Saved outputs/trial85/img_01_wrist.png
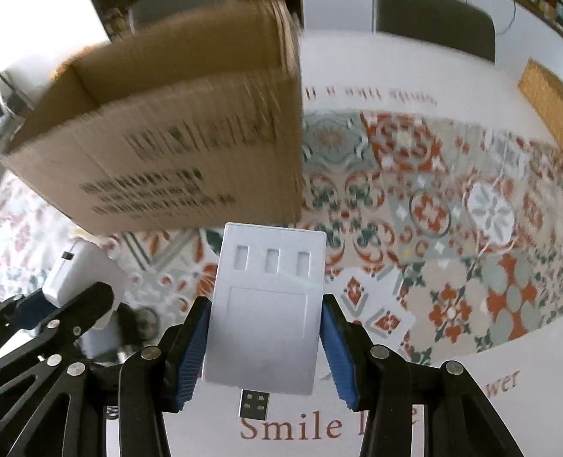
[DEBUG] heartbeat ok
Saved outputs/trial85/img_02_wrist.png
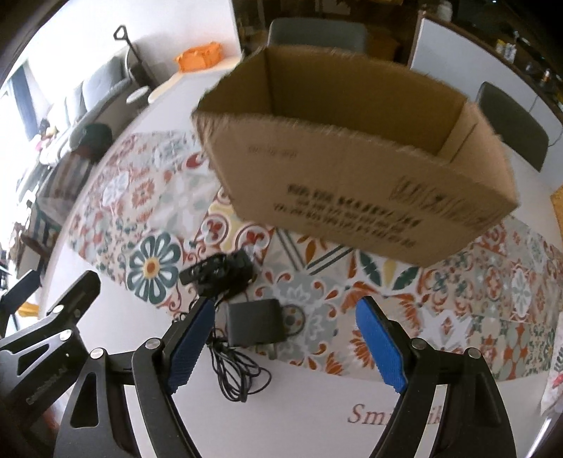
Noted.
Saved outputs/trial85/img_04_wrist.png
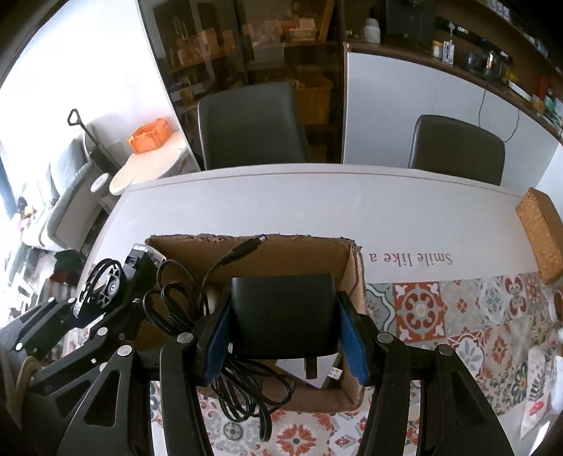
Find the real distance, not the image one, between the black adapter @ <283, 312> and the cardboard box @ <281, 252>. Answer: 12.2 centimeters.
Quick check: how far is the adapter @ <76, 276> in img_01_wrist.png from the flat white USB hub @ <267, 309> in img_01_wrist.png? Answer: 10.7 centimeters.
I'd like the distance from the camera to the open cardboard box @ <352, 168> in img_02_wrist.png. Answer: 12.2 centimeters.
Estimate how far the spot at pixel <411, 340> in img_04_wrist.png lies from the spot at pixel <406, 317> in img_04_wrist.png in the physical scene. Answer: 4.0 centimeters.
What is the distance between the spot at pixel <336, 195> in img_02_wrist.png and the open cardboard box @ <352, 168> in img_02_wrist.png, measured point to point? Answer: 3.2 centimeters.
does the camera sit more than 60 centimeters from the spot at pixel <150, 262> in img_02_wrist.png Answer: Nope.
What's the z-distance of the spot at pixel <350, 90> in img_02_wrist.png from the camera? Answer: 19.0 centimeters.
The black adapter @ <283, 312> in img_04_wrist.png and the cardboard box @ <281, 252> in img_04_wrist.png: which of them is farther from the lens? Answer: The cardboard box.
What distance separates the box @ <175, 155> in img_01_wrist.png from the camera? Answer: 14.3 centimeters.
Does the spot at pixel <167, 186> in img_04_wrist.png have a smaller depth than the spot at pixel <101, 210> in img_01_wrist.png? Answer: Nope.
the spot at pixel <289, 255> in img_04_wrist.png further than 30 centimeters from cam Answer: Nope.
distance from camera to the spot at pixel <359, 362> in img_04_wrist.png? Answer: 7.1 centimeters.
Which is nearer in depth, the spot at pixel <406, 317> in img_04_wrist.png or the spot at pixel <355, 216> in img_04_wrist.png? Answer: The spot at pixel <406, 317> in img_04_wrist.png.
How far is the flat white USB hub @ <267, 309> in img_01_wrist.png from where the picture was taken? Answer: 9.9 centimeters.
